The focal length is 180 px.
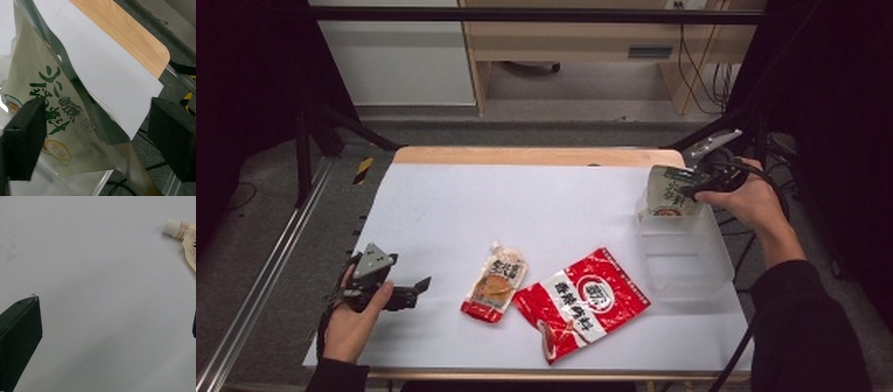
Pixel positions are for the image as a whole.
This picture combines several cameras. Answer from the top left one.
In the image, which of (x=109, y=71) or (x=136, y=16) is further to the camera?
(x=136, y=16)

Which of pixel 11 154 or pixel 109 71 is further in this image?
pixel 109 71

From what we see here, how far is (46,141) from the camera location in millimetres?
156

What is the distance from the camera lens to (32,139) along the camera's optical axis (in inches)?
2.97

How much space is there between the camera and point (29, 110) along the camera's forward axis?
0.082 metres

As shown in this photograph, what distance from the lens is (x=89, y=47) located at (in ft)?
0.872

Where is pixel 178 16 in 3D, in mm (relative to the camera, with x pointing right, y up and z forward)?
(576, 586, 1326)

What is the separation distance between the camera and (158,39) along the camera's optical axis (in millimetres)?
1203

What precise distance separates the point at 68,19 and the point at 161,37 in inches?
43.00

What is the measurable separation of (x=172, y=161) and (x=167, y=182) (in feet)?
3.316

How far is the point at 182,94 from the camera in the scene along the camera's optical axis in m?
1.170

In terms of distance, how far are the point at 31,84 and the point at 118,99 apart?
147 mm

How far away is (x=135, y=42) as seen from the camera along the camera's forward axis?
0.327 m

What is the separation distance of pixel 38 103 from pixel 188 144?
69mm

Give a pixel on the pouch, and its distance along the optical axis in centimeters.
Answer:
[60, 106], 13.2 centimeters

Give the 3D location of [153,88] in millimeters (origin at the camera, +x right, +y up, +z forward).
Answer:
(88, 15, 290)

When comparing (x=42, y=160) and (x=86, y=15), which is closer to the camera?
(x=42, y=160)

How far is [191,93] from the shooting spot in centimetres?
119.1
